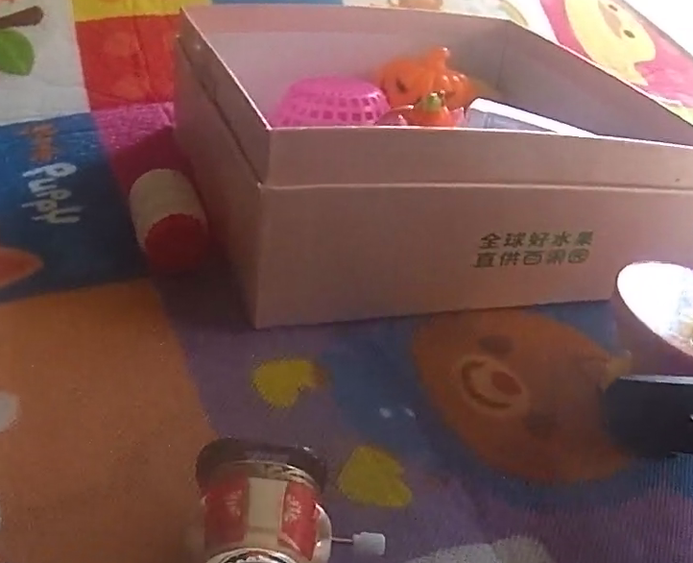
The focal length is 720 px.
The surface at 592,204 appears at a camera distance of 24.7 centimeters.
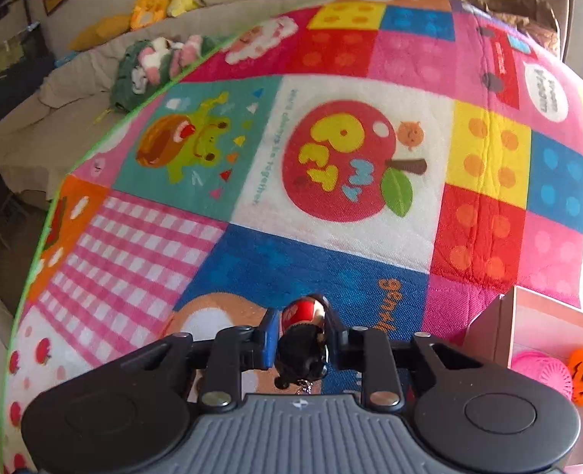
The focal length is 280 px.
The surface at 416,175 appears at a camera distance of 25.5 centimeters.
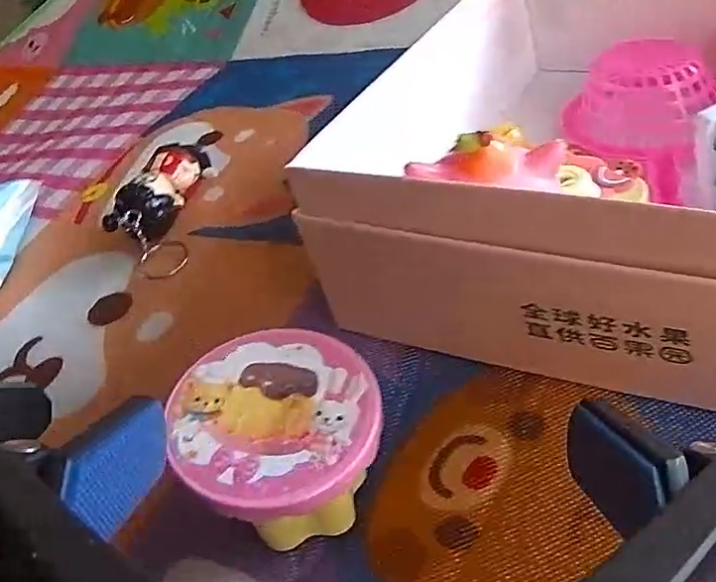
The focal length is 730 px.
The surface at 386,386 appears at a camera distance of 24.2 centimeters.
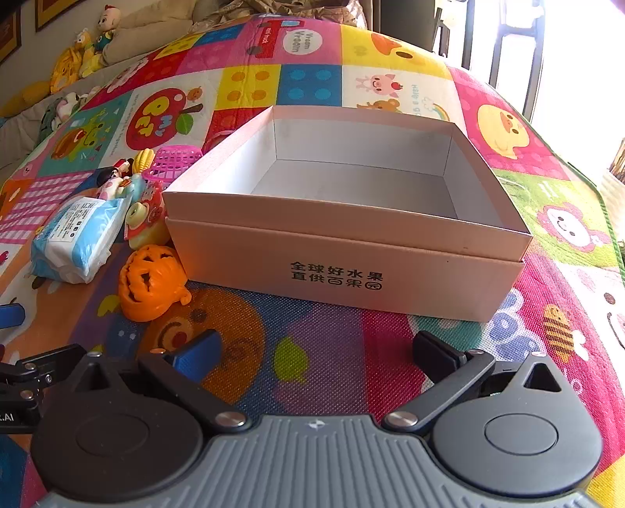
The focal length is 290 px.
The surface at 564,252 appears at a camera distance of 23.4 centimeters.
